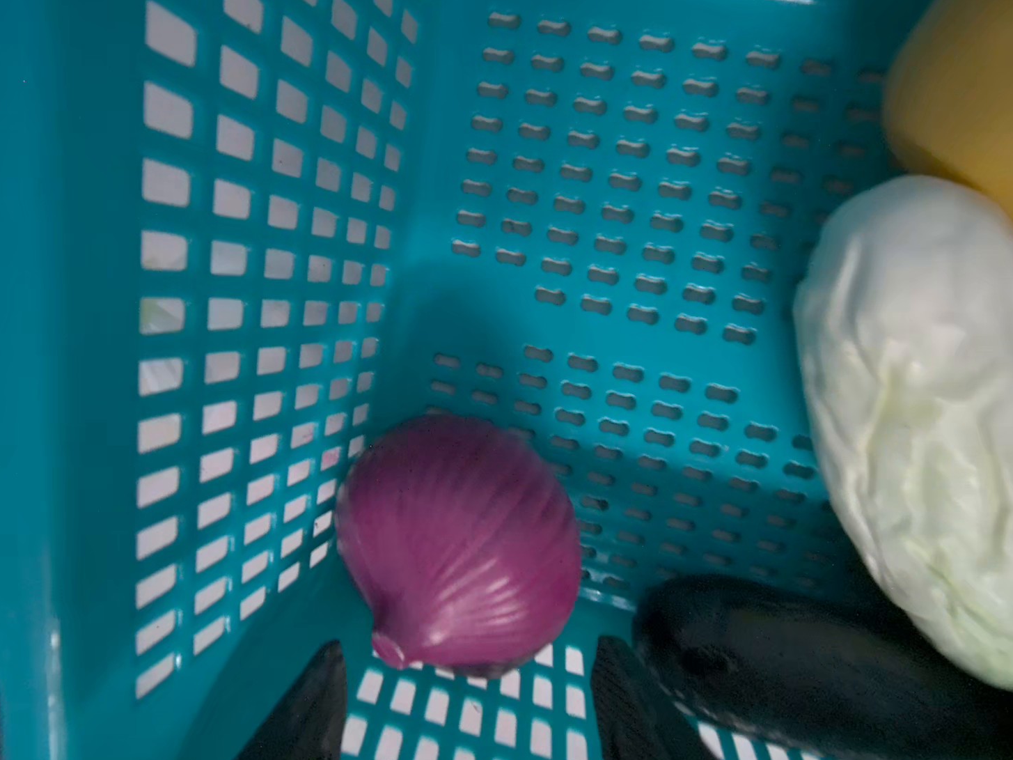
please estimate depth for the teal basket
[cm] 12.3
please estimate depth for the purple onion
[cm] 11.6
please estimate depth for the dark eggplant at (827, 679)
[cm] 13.1
What would you say the width of the purple onion is (cm)? 6.1
